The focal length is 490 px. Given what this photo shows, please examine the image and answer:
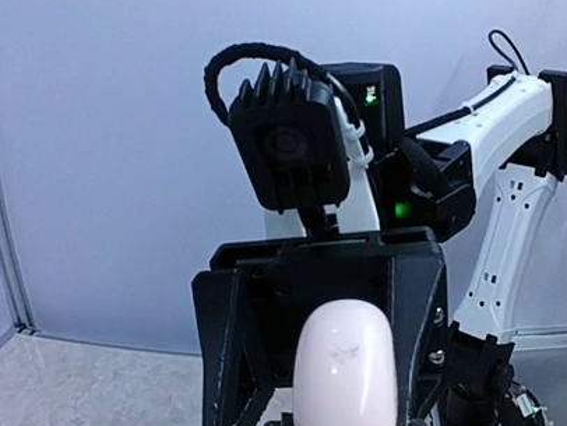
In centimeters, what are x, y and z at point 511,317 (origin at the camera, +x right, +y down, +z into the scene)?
(24.0, 11.4, 47.8)

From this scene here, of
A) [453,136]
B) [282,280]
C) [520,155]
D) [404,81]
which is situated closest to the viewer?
[282,280]

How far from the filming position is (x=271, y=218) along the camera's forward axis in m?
0.221

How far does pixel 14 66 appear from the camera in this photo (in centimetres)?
70.8

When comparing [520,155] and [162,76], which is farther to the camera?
[162,76]

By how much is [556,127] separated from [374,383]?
1.452 ft

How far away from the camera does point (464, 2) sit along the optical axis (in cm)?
59.0

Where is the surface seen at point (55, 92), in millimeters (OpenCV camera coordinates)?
(-365, -185, 713)

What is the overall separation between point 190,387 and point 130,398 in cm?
8.9

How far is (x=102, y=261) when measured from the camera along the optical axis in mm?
799

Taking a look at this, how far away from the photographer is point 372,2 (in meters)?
0.609

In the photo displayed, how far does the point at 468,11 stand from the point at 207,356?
1.958 ft

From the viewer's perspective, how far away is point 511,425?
1.781ft

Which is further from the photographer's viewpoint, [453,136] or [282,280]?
[453,136]

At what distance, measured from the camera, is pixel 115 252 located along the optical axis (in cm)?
78.9

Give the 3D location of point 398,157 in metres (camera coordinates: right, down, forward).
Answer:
(0.066, -0.032, 0.277)

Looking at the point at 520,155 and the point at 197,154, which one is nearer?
the point at 520,155

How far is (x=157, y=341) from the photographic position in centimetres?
83.7

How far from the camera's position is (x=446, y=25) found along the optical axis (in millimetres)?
605

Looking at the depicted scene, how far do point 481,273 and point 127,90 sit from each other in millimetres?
545

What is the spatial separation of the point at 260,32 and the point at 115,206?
0.352 meters

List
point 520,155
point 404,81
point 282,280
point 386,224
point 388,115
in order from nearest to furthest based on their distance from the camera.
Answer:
point 282,280
point 388,115
point 386,224
point 520,155
point 404,81

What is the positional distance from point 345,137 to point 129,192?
2.034 ft
